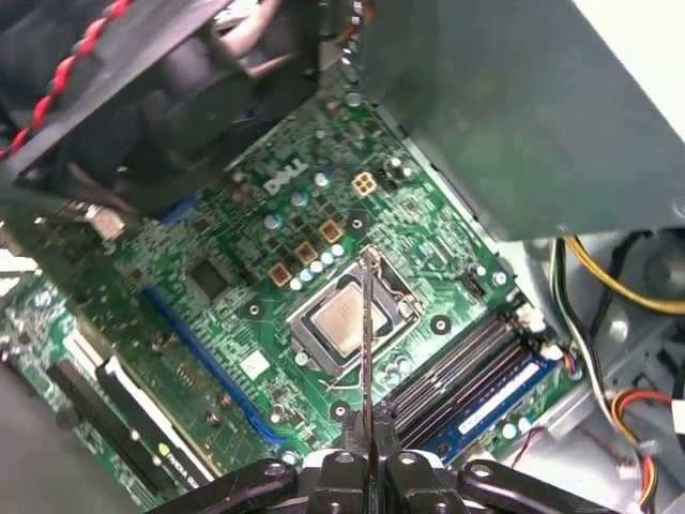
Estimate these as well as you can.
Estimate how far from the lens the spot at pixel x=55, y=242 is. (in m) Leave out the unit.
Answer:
0.181
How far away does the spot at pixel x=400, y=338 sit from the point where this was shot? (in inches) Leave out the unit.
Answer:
9.4
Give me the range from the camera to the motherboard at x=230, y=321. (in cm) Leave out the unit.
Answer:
23.7
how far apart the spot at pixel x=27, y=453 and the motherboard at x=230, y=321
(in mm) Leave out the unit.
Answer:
114
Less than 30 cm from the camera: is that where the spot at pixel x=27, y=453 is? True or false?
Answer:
true
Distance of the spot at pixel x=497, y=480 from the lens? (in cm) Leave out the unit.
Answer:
9.5
